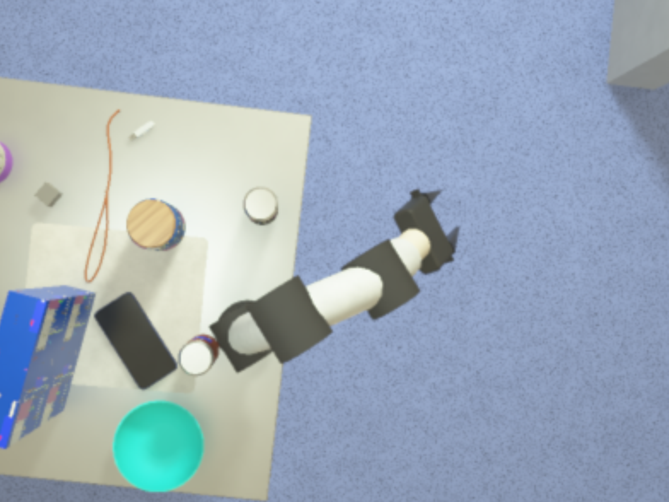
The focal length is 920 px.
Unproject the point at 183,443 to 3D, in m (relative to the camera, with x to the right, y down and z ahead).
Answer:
(-0.244, 0.310, 1.494)

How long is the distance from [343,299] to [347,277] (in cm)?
3.4

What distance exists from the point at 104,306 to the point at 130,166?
23.1cm

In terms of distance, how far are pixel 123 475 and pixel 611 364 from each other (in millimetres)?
1415

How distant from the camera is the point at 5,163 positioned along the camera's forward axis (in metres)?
1.453

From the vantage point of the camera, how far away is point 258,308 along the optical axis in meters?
1.093

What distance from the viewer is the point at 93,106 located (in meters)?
1.498

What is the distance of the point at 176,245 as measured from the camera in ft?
4.864

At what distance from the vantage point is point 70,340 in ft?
4.576

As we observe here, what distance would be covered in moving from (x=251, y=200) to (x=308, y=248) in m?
0.979

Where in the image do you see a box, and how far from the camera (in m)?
(31, 362), 1.189 m

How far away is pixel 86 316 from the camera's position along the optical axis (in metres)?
1.463

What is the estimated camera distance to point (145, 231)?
1.369 meters

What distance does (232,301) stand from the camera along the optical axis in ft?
4.942

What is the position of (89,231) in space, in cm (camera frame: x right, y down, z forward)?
(-39.9, -3.2, 149.4)

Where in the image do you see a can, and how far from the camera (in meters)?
(261,205), 1.377 meters
